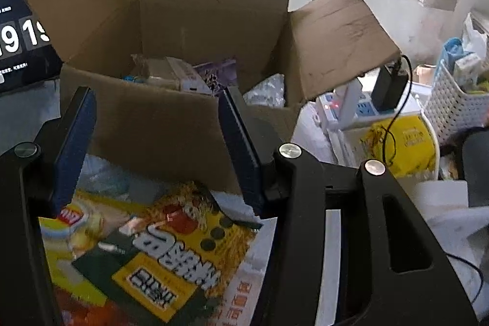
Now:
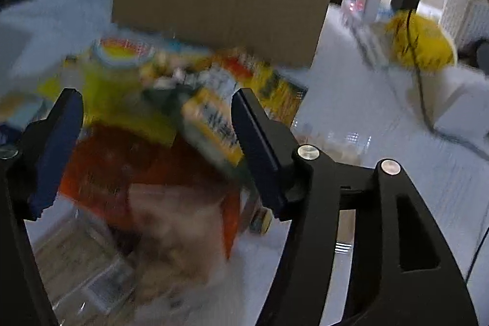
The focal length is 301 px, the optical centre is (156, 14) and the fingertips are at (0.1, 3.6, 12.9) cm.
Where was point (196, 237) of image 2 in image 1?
out of view
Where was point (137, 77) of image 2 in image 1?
[69, 247]
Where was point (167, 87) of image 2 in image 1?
[99, 254]
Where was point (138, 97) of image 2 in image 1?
[70, 266]
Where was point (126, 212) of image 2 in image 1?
out of view
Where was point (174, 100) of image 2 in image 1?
[104, 268]
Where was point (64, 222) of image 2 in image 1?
out of view
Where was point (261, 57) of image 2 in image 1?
[209, 200]
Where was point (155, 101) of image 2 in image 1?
[86, 269]
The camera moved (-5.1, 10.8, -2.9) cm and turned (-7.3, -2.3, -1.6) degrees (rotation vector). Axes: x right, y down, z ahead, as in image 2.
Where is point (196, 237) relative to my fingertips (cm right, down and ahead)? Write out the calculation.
Same point in image 1: out of view, so can't triangulate
Depth by eye ≈ 15.3 cm
Right of the camera ≈ 2.6 cm
Down from the camera ≈ 14.4 cm
Offset = (right, down, depth) - fingertips = (2.6, 14.4, 15.3) - (0.1, 3.6, 12.9) = (2.5, 10.8, 2.4) cm
If I closed now, would that point be between the fingertips? no
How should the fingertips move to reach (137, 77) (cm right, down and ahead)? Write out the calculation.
Same point in image 1: (69, 247)
Lens distortion: too large to triangulate
Depth by eye ≈ 22.5 cm
Right of the camera = (x - centre x) * depth / focal length = (137 - 156) * 22.5 / 301 = -1.4 cm
Down from the camera = (y - centre y) * depth / focal length = (77 - 14) * 22.5 / 301 = 4.7 cm
Offset = (right, down, depth) - fingertips = (-1.4, 4.7, 22.5) - (0.1, 3.6, 12.9) = (-1.5, 1.1, 9.6) cm
If I closed now, would that point be between the fingertips? no
